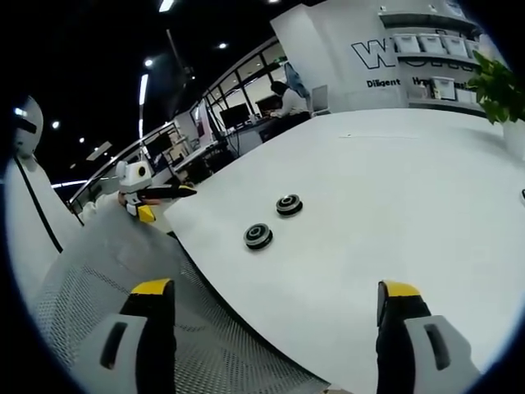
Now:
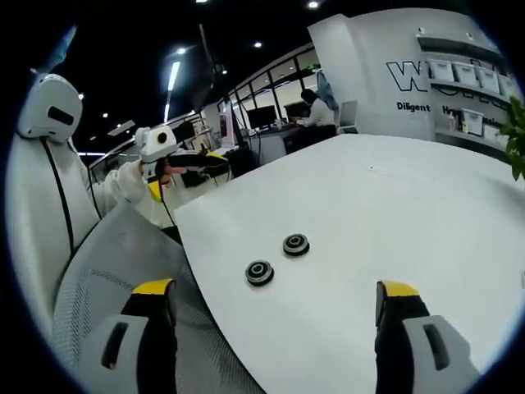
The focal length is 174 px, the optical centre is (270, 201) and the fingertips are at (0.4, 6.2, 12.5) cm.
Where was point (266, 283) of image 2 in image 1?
[265, 244]
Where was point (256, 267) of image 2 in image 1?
[253, 230]
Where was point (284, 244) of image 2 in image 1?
[277, 205]
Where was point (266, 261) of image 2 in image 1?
[262, 223]
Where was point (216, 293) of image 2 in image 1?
[215, 267]
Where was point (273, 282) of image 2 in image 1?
[272, 243]
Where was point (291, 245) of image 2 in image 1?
[284, 204]
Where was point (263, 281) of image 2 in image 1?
[262, 242]
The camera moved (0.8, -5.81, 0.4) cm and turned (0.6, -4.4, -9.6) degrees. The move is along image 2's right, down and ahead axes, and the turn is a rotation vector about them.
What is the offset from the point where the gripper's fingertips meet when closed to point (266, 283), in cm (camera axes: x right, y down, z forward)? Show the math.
Match in image 1: (265, 244)
Lens distortion: too large to triangulate
Depth ≈ 24.3 cm
Right of the camera ≈ -0.6 cm
Down from the camera ≈ 12.3 cm
Offset = (right, down, depth) - fingertips = (-0.6, 12.3, 24.3) - (0.4, 6.2, 12.5) = (-1.0, 6.1, 11.8) cm
Between the fingers? no
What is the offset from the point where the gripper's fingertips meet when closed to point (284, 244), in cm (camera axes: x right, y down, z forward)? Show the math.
Match in image 1: (277, 205)
Lens distortion: small
Without the rotation = (277, 205) rotated by (-0.6, 4.4, 9.6) degrees = (289, 209)
Disparity in y = 209 - 244 = -35 px
Pixels from centre = 209 - 201 = 8 px
Depth = (focal length * move down - pixels from centre * move ahead) / disparity = (174 * (-5.81) - 8 * 0.4) / (-35) = (-1010.94 - 3.2) / (-35) = -1014.14 / (-35) = 29.0 cm
Right of the camera = (x - centre x) * depth / focal length = (284 - 270) * 29.0 / 174 = 2.3 cm
Down from the camera = (y - centre y) * depth / focal length = (244 - 201) * 29.0 / 174 = 7.2 cm
Offset = (right, down, depth) - fingertips = (2.3, 7.2, 29.0) - (0.4, 6.2, 12.5) = (1.9, 1.0, 16.5) cm
Between the fingers? no
